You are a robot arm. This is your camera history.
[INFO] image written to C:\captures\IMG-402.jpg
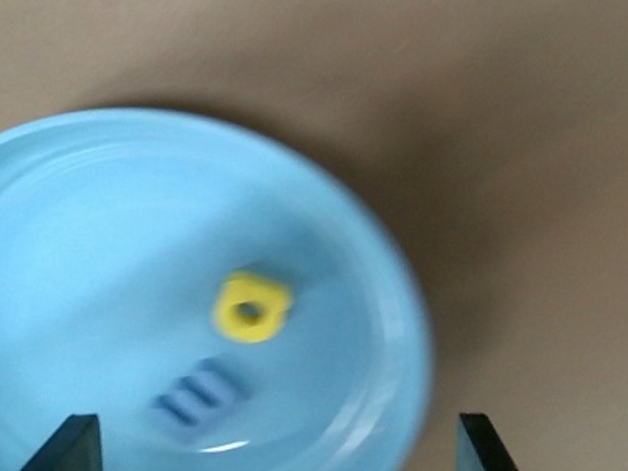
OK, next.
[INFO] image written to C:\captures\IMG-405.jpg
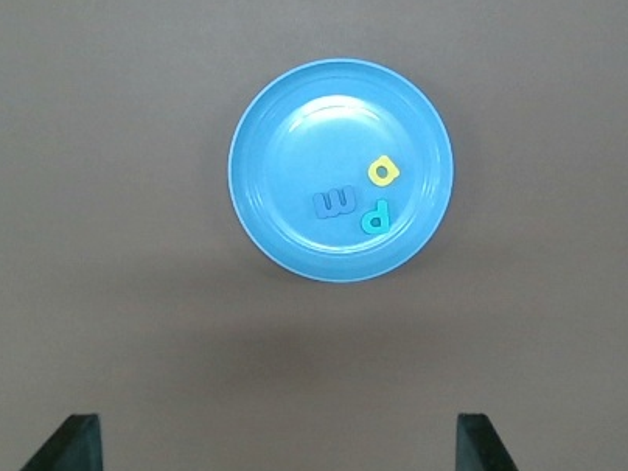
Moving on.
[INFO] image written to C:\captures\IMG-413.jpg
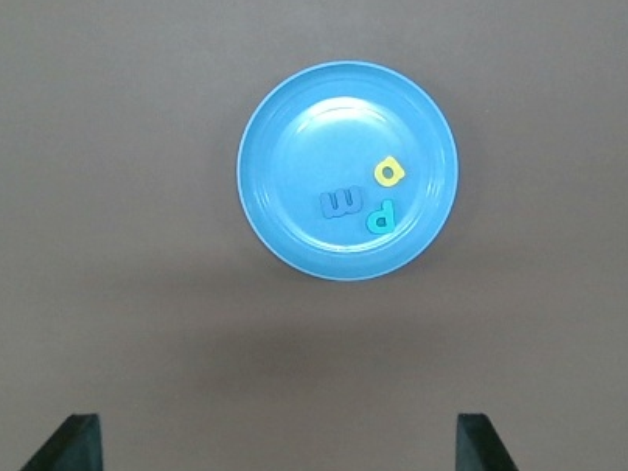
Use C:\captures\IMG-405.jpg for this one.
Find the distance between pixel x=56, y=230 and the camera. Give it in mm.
559 mm

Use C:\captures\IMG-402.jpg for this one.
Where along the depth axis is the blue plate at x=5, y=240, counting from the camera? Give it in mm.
217 mm

